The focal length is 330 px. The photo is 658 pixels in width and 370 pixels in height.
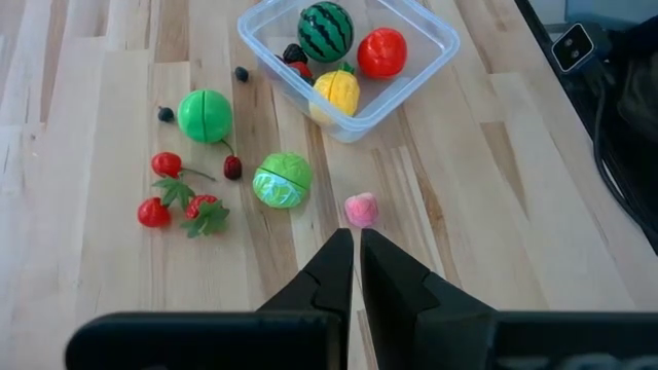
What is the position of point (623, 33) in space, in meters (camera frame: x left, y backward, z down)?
(-0.351, -0.397, -0.187)

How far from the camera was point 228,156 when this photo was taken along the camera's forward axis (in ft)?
1.02

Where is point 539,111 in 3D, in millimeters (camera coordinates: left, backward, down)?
(-252, -400, -93)

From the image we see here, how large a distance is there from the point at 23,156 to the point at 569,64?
61.4cm

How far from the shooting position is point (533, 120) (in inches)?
15.50

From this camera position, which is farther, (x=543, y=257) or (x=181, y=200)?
(x=543, y=257)

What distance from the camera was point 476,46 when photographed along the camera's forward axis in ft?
1.42

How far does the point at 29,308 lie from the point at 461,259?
1.194ft

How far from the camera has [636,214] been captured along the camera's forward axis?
35.1 cm

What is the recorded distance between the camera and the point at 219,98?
0.31 meters

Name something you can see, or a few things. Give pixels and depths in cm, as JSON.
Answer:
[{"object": "striped watermelon ball", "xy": [326, 32], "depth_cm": 33.9}, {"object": "red tomato", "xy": [380, 51], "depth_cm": 34.8}, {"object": "bright green ball", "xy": [204, 115], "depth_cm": 29.8}, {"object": "small red strawberries", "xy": [176, 200], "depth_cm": 30.4}, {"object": "yellow fruit", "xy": [336, 94], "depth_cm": 31.7}]

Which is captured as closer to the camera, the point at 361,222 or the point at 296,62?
the point at 361,222

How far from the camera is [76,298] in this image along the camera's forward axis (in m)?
0.26

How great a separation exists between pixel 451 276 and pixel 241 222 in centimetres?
20.0

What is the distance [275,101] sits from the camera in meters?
0.36

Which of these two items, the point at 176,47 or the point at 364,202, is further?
the point at 176,47

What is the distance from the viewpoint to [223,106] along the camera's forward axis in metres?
0.31

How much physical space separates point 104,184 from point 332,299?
12.55 inches
